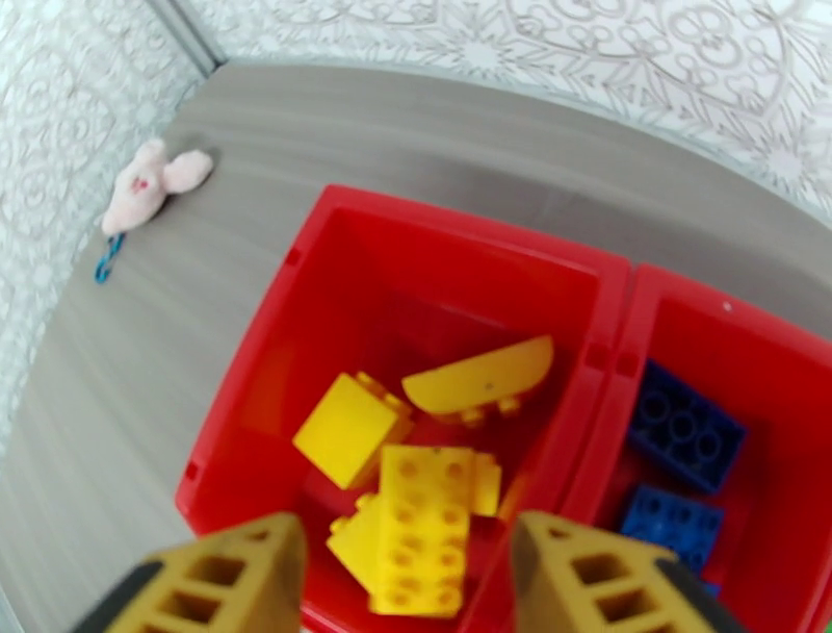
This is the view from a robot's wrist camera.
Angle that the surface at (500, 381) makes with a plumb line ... 84 degrees
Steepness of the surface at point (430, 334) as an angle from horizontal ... 2 degrees
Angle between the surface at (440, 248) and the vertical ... 2 degrees
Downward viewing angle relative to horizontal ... 65 degrees
